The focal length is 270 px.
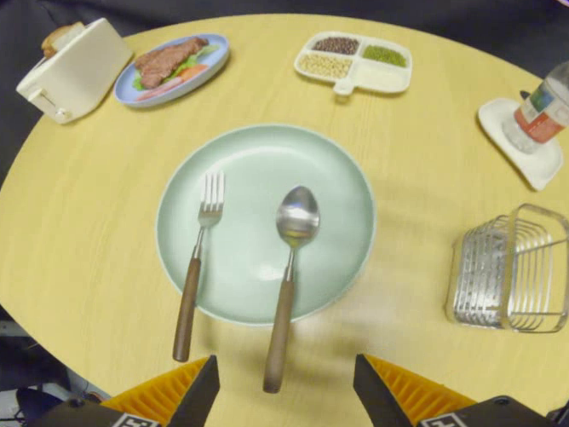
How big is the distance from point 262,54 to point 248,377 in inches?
18.76

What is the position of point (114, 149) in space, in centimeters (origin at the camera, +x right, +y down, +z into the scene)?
(-23.6, -10.8, 31.9)

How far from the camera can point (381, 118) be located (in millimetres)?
284

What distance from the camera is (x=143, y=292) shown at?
0.773ft

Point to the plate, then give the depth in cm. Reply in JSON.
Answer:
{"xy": [340, 184], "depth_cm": 24.3}

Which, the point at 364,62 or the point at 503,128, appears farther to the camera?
the point at 364,62

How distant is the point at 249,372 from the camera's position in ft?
0.643

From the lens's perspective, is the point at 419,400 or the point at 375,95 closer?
the point at 419,400

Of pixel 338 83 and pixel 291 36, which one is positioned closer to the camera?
pixel 338 83

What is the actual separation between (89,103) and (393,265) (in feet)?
1.666

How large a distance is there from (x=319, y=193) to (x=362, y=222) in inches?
1.94

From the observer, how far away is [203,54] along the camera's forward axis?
14.05 inches

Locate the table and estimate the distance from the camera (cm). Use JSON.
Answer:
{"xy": [82, 227], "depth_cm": 27.7}

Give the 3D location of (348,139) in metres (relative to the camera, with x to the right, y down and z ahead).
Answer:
(0.067, -0.091, 0.276)

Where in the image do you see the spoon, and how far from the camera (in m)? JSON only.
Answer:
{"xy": [288, 268], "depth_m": 0.214}

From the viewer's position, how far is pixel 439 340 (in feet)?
0.608

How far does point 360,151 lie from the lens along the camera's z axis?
26.8 cm

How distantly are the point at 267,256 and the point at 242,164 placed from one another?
106mm

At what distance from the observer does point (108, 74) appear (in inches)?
13.25

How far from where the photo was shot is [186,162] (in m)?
0.248
